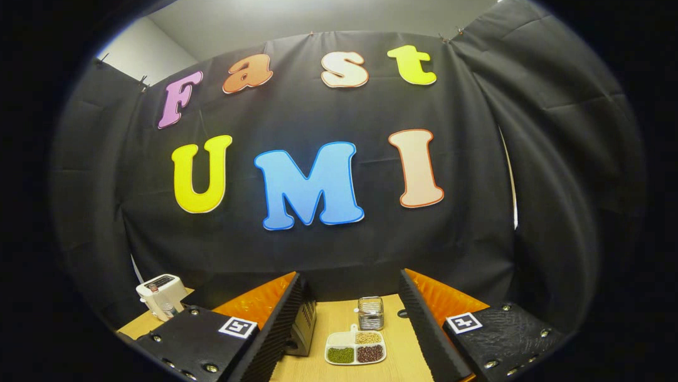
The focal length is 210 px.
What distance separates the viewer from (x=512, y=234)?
22.84 inches

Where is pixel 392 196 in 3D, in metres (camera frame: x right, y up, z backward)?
(0.180, -0.020, -0.652)

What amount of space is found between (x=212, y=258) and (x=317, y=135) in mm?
668

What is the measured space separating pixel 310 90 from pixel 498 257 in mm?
1066

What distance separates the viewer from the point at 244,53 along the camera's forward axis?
0.652 metres

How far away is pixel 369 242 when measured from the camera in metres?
0.650

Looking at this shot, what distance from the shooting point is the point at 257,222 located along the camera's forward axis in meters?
0.645

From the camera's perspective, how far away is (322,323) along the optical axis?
0.513 meters

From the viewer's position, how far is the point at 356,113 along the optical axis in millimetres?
655

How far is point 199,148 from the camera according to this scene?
63.3 centimetres

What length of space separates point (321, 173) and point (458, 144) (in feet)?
1.720

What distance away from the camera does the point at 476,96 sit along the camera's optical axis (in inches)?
23.91

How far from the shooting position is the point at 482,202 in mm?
619

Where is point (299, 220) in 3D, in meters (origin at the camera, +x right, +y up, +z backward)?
(-0.131, -0.112, -0.649)

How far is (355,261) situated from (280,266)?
26.5 cm

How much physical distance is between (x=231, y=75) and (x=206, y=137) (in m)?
0.335

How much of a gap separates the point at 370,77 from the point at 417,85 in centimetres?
19.1

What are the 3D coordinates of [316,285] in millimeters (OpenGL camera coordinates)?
(-84, -385, -647)
